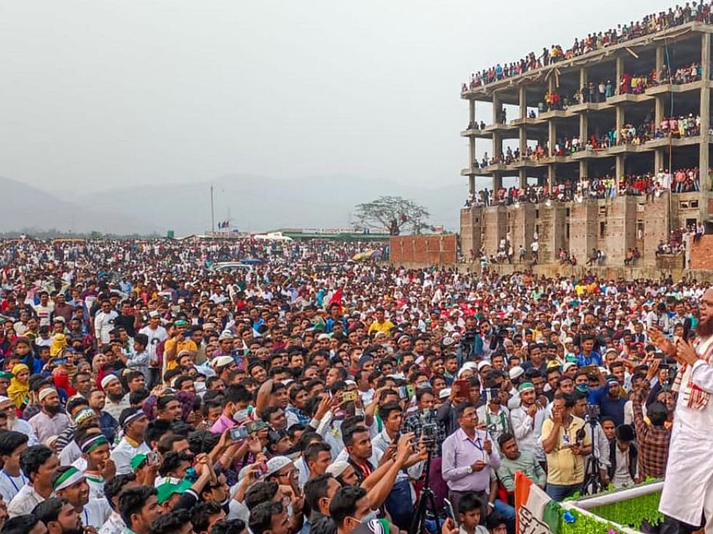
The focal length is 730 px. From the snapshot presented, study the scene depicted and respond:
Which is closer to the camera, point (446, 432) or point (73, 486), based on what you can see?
point (73, 486)

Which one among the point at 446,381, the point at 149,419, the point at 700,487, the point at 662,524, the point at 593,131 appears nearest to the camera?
the point at 700,487

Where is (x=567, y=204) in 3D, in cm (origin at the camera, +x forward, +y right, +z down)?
(3382, 995, -295)

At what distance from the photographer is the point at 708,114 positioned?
91.7ft

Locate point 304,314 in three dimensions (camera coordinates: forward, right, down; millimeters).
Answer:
(13855, -984, 893)

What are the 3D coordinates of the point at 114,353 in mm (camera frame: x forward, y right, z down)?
(9342, -3032, 1089)

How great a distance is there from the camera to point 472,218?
130 ft

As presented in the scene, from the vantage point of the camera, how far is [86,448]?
4968 millimetres

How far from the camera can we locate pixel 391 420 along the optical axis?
5509 millimetres

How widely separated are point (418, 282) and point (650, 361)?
17920mm

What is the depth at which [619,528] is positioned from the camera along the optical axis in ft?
10.7

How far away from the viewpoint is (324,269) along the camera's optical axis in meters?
33.2

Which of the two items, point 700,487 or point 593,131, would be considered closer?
point 700,487

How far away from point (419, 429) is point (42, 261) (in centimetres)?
3443

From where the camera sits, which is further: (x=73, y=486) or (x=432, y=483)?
(x=432, y=483)

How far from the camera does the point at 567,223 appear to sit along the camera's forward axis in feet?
112

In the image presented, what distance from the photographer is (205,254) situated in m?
43.5

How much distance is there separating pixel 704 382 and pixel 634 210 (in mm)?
28626

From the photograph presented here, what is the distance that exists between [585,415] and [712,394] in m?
2.98

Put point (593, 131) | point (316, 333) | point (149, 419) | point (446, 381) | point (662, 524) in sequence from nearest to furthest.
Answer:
point (662, 524), point (149, 419), point (446, 381), point (316, 333), point (593, 131)

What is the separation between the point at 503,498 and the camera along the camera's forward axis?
5544 mm

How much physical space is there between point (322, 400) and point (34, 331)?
23.6 ft

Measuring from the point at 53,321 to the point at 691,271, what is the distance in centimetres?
2177
